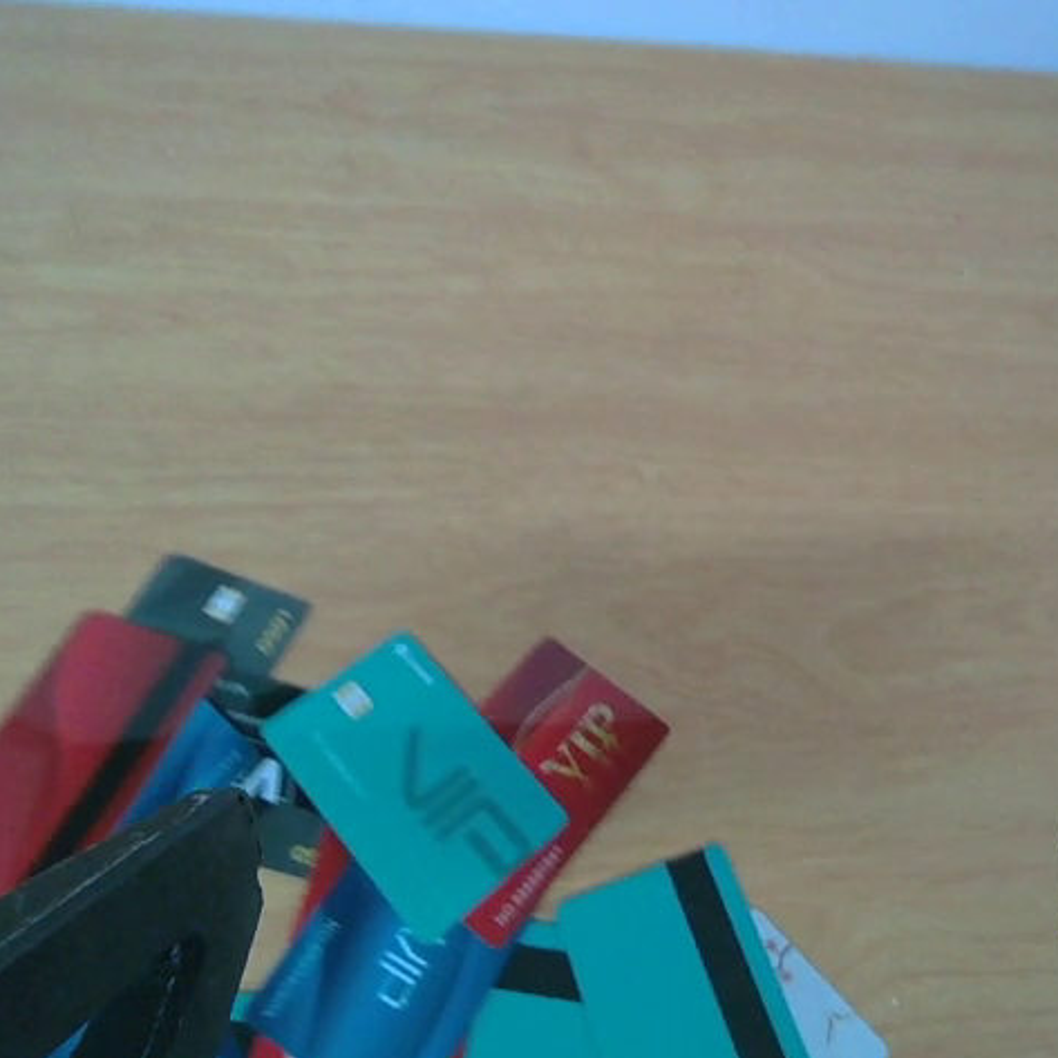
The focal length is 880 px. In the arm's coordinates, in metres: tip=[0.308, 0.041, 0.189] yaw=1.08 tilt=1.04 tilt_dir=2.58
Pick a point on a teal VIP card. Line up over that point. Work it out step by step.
Teal VIP card: at (439, 810)
Going straight down, the gripper lands at: (593, 1006)
Gap right in the picture ≈ -0.049 m
Gap up in the picture ≈ 0.051 m
Picture right, in the arm's axes = (cos(yaw), sin(yaw)) = (cos(1.08), sin(1.08)) = (0.471, 0.882)
Picture up, in the arm's axes = (-sin(yaw), cos(yaw)) = (-0.882, 0.471)
Move = gap right × picture right + gap up × picture up = -0.049 × (0.471, 0.882) + 0.051 × (-0.882, 0.471) = (-0.068, -0.019) m
Target = tip + move = (0.308, 0.041) + (-0.068, -0.019) = (0.240, 0.022) m
Length of the move = √((-0.068)² + (-0.019)²) = 0.071 m
Lined up to begin with (within 0.02 m)? 0.071 ≥ 0.02, so no
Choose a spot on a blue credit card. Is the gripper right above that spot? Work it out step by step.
Blue credit card: at (676, 983)
Going straight down, the gripper lands at: (593, 1006)
Gap right in the picture ≈ 0.023 m
Gap up in the picture ≈ 0.006 m
Picture right, in the arm's axes = (cos(yaw), sin(yaw)) = (cos(1.08), sin(1.08)) = (0.471, 0.882)
Picture up, in the arm's axes = (-sin(yaw), cos(yaw)) = (-0.882, 0.471)
Move = gap right × picture right + gap up × picture up = 0.023 × (0.471, 0.882) + 0.006 × (-0.882, 0.471) = (0.006, 0.023) m
Target = tip + move = (0.308, 0.041) + (0.006, 0.023) = (0.314, 0.064) m
Length of the move = √(0.006² + 0.023²) = 0.024 m
Lined up (within 0.02 m)? 0.024 ≥ 0.02, so no
